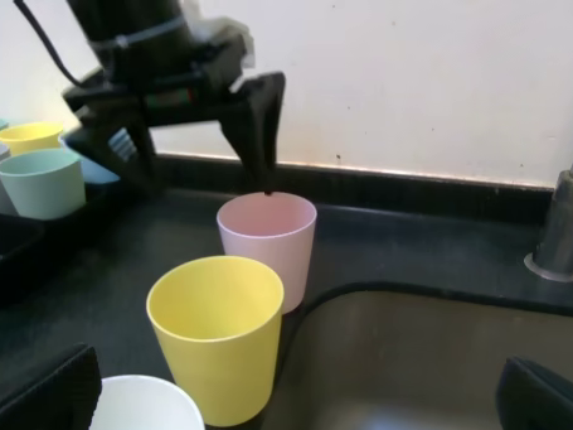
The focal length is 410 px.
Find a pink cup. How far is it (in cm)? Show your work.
Position in the image: (267, 246)
Edge pixels: (221, 242), (310, 256)
Size in pixels = √((310 - 221)² + (256 - 242)²) = 90 px
Actual size ≈ 6.8 cm
Depth = focal length × actual size / size in pixels = 410 × 6.8 / 90 = 31.0 cm
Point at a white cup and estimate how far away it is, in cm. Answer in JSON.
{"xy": [141, 416], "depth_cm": 17.7}
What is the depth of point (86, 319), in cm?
33.5
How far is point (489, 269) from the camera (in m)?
0.39
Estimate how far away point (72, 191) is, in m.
0.42
